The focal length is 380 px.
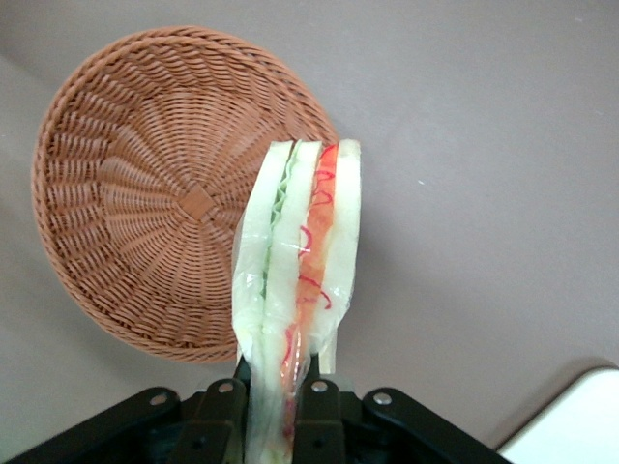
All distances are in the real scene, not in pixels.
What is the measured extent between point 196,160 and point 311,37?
0.507ft

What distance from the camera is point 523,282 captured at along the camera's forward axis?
0.35 m

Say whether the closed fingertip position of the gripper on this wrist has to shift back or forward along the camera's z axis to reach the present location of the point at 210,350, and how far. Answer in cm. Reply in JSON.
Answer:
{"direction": "forward", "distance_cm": 18.1}

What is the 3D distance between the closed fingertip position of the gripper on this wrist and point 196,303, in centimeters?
24.8

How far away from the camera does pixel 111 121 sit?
35.6cm

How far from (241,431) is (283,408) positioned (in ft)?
0.06

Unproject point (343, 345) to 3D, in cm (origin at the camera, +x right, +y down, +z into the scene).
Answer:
(3.3, 11.3, 38.9)

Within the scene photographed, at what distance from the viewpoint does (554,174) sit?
0.33m

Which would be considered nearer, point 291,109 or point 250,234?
point 250,234

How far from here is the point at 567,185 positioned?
1.097 ft

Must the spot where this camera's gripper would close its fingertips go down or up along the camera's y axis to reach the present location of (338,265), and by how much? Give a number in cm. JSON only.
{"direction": "up", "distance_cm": 4.1}

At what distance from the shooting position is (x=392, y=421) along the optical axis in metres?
0.10

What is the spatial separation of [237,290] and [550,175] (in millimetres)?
318

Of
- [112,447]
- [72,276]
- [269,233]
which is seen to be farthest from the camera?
[72,276]

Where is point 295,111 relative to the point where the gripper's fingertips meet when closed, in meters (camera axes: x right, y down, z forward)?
(-0.001, -0.154, 0.139)

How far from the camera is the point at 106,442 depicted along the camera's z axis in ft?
0.30

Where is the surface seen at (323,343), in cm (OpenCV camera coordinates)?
(0.4, 3.9, 13.6)

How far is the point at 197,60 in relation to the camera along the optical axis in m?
0.32

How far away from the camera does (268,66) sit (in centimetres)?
29.5

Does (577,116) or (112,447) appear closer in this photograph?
(112,447)

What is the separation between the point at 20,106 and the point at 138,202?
163mm

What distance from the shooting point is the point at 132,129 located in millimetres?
361

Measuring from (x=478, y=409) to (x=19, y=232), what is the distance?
527 millimetres

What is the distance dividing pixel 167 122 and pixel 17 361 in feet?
1.14

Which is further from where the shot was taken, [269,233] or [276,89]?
[276,89]

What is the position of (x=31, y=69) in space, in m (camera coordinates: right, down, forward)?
(-0.282, -0.169, 0.375)

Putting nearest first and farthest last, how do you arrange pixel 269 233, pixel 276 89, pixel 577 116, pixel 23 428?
pixel 269 233 < pixel 276 89 < pixel 577 116 < pixel 23 428
